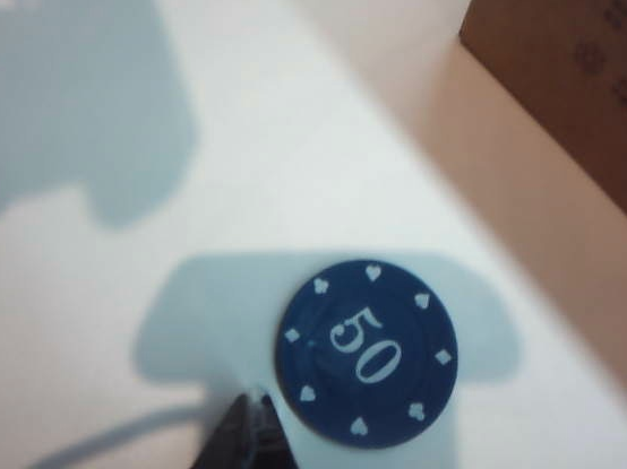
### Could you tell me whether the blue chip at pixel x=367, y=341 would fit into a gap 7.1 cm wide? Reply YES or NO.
YES

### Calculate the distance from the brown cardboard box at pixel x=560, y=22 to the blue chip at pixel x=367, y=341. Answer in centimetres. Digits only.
7.8

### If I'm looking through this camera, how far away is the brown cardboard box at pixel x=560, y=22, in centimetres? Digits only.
10.6

